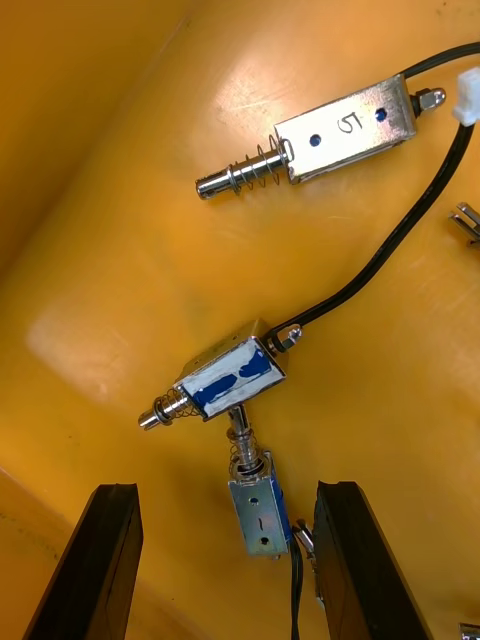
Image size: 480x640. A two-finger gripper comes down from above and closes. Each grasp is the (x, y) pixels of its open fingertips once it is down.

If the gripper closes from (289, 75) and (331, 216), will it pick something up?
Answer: Yes

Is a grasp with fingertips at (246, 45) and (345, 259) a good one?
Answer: Yes

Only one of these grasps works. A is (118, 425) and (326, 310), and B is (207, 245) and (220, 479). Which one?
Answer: A

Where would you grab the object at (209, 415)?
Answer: [[178, 322], [251, 424]]

